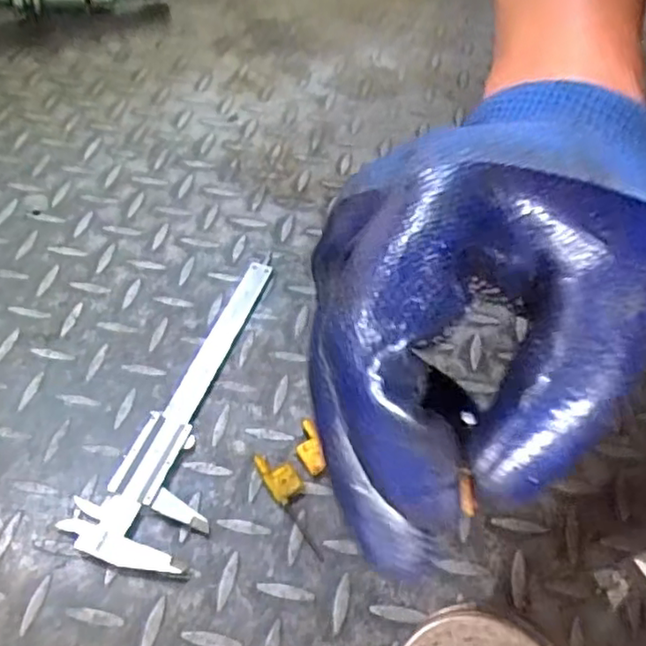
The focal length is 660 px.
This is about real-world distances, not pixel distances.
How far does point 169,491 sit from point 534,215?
0.266m

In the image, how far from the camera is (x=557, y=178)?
16.4cm

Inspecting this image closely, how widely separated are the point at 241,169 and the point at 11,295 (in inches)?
8.07

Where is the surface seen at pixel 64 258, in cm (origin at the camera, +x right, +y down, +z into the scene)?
(-18.4, -4.6, 46.1)

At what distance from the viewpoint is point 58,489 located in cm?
35.0

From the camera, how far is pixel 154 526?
0.344 m

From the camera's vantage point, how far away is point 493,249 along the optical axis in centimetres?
16.4

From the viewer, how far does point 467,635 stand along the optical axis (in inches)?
8.77

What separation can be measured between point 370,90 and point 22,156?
0.308 meters

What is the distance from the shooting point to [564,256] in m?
0.163

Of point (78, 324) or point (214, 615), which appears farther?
point (78, 324)

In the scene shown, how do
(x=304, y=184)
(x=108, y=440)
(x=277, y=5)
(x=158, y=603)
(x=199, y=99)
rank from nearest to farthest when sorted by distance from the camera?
(x=158, y=603)
(x=108, y=440)
(x=304, y=184)
(x=199, y=99)
(x=277, y=5)

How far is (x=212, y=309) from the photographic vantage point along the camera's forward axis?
447 millimetres

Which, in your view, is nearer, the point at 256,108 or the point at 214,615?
the point at 214,615

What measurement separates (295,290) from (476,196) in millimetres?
303

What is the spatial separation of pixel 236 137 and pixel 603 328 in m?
0.457

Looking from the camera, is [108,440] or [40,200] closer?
[108,440]

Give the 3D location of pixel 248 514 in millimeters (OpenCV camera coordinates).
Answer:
(-41, 106, 358)

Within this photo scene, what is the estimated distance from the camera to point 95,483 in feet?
1.164

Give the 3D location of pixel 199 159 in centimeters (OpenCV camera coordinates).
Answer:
(-10.3, -13.5, 54.3)

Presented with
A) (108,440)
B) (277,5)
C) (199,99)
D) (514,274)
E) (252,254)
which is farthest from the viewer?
(277,5)

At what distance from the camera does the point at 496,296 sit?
0.167 meters

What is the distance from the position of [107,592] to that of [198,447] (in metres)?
0.092
